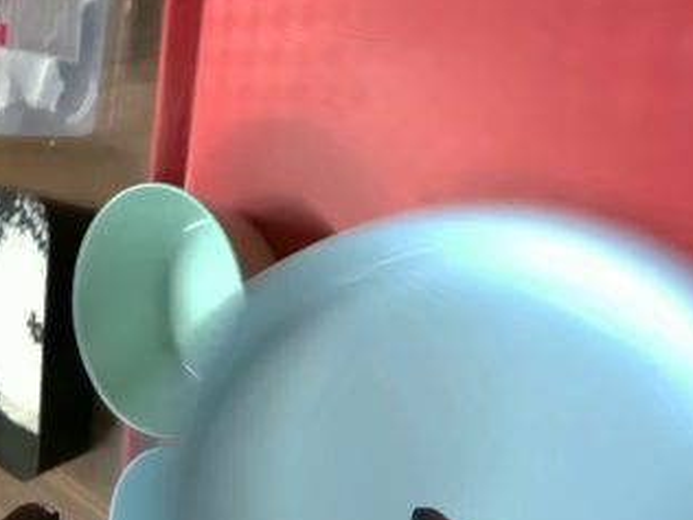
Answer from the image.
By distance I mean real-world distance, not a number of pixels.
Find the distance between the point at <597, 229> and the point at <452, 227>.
4.7 centimetres

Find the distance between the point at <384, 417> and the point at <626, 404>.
8.8 centimetres

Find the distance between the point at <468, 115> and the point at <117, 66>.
23.7 centimetres

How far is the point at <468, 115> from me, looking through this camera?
28.3 centimetres

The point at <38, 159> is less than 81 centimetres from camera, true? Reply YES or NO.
YES

